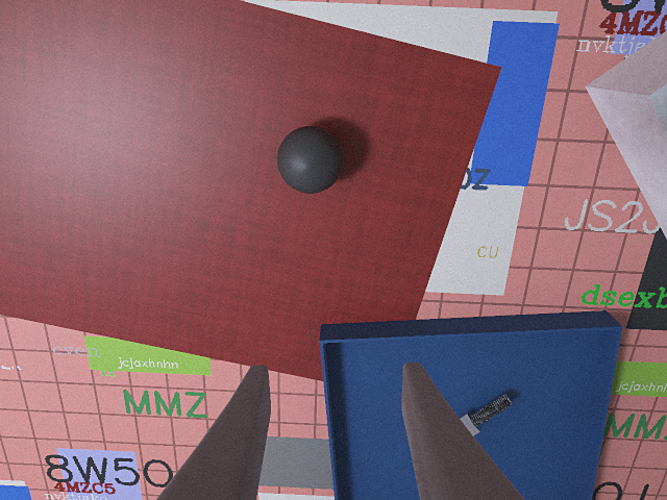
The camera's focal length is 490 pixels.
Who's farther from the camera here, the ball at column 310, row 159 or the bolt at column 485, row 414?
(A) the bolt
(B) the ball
(A) the bolt
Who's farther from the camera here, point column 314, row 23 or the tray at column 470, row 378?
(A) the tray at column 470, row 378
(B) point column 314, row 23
(A) the tray at column 470, row 378
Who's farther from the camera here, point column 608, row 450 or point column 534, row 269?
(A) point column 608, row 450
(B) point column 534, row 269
(A) point column 608, row 450
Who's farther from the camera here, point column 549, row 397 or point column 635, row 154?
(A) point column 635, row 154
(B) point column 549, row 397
(B) point column 549, row 397
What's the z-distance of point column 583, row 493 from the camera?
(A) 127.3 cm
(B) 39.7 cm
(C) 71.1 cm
(B) 39.7 cm
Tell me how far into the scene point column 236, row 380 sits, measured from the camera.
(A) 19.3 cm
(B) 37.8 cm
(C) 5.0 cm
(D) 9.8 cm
(B) 37.8 cm
